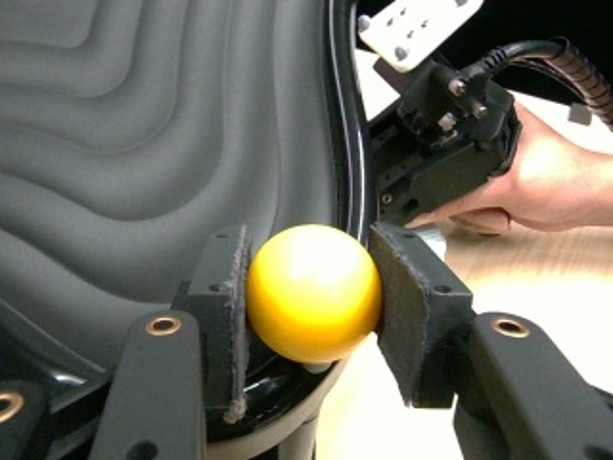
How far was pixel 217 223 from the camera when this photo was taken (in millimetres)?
148

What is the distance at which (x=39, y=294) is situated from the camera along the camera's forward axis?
11.6 cm

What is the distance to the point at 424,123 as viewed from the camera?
228 millimetres

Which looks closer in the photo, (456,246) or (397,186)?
(397,186)

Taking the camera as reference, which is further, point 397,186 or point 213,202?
point 397,186

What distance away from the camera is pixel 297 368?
0.105 meters

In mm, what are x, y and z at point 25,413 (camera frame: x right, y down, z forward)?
(-36, 24, 51)

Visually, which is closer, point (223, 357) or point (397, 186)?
point (223, 357)

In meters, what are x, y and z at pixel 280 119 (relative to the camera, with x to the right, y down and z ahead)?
(-0.011, -0.046, 0.172)

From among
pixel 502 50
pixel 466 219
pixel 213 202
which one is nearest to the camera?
pixel 213 202

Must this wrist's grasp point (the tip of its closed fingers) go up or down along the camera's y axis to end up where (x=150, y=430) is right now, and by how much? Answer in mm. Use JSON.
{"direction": "down", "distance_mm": 16}

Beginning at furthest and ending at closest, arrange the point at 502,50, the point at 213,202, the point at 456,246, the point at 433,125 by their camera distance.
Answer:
the point at 456,246, the point at 433,125, the point at 502,50, the point at 213,202

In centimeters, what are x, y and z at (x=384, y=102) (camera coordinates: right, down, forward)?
(8.4, -14.0, 46.5)

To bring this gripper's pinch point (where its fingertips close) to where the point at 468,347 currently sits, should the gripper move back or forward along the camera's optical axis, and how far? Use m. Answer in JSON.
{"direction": "back", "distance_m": 0.041}

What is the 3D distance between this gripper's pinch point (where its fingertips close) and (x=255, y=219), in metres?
0.044

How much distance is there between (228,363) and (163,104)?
0.132 metres

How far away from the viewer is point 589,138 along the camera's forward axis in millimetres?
438

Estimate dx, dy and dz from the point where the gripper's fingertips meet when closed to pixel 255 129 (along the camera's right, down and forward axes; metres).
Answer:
(-0.022, -0.049, 0.056)

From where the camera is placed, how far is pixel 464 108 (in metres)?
0.199

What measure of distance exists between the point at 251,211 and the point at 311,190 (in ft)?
0.078

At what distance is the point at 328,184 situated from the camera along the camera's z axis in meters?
0.159

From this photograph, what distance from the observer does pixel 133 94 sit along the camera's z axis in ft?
0.564

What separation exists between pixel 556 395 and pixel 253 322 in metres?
0.058

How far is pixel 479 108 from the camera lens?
19.7 centimetres

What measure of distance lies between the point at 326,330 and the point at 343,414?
0.471 ft

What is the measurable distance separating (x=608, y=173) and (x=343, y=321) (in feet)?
0.754

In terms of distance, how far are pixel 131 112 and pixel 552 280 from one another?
28.0 centimetres
